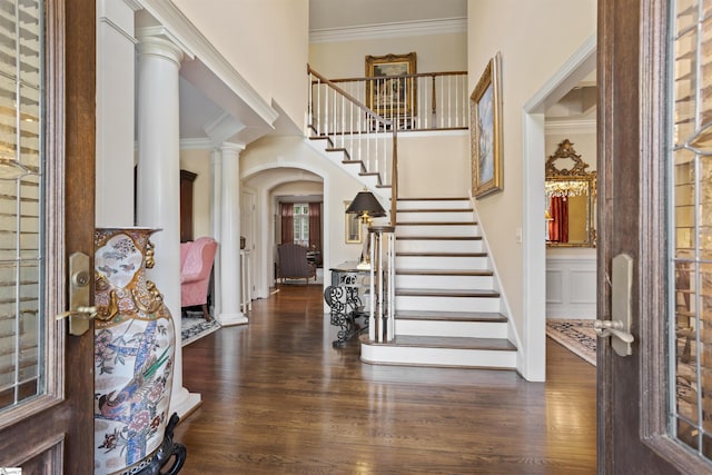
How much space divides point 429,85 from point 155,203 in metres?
6.25

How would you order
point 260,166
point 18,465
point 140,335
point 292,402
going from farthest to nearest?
point 260,166
point 292,402
point 140,335
point 18,465

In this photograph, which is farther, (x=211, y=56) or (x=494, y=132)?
(x=494, y=132)

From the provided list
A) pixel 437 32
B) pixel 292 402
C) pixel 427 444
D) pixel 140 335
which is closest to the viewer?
pixel 140 335

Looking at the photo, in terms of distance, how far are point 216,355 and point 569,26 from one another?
12.7 feet

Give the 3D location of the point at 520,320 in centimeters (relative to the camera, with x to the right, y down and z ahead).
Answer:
(144, 73, 299)

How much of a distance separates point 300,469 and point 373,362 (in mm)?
1493

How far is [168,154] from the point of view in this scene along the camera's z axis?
220 cm

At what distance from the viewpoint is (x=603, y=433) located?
2.66 feet

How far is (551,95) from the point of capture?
246 centimetres

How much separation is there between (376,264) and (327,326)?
4.96 feet

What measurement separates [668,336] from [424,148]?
5.52 m

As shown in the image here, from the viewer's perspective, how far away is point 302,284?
8992 mm

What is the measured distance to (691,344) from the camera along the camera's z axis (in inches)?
25.2

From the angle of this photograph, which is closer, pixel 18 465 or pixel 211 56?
pixel 18 465

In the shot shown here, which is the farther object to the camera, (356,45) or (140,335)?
(356,45)

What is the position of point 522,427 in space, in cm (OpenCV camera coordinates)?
(102, 117, 209)

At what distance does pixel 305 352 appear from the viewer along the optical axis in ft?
11.4

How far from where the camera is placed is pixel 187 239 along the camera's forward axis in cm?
542

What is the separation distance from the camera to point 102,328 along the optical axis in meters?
1.18

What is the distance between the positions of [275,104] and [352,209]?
5.20 ft

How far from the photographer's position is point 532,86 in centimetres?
272

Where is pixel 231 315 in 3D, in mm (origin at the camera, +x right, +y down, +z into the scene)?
(-1689, 1060, 4645)
